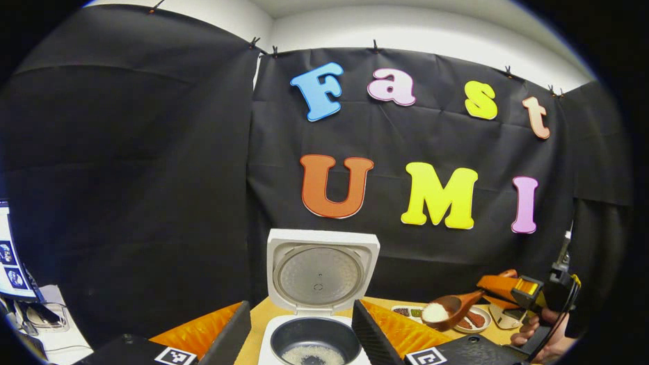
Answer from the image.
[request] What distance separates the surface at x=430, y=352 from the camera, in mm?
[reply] about 58 mm
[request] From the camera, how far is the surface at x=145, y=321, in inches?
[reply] about 17.9 in
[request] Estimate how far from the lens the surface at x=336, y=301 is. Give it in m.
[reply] about 0.439 m
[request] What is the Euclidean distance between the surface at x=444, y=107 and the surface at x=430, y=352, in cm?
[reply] about 101.2 cm
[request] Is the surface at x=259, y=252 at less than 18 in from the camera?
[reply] no
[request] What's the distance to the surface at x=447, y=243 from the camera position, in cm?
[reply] about 79.6 cm
